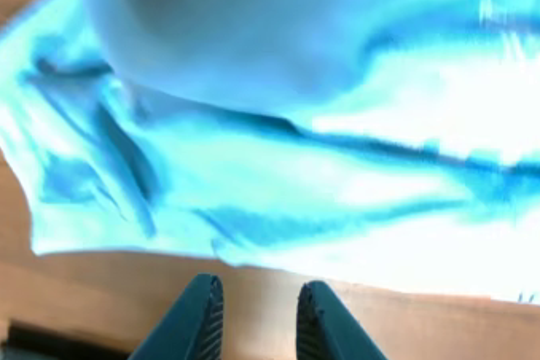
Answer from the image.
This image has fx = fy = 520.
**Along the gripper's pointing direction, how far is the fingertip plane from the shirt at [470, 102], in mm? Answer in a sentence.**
The shirt at [470, 102] lies ahead of the gripper tips, along the gripper axis, by 105 millimeters.

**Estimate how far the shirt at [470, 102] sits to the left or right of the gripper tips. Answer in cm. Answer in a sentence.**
Laterally, the shirt at [470, 102] lies away from the gripper tips by 7.8 centimeters to the right.

